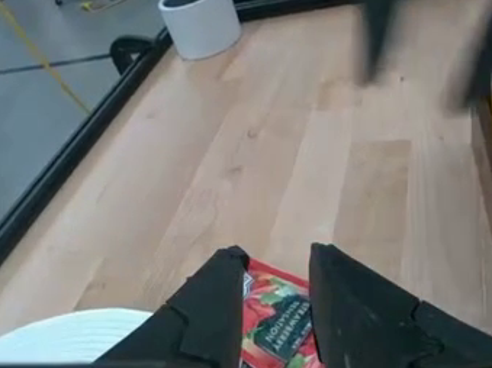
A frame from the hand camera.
Along the gripper's pointing direction, the red sachet lies ahead of the fingertips by 134 mm.
Measured left/right from the fingertips, the red sachet sits 19 mm right.
The up/down move of the end effector in its own frame that lines it up with the red sachet is 130 mm down.
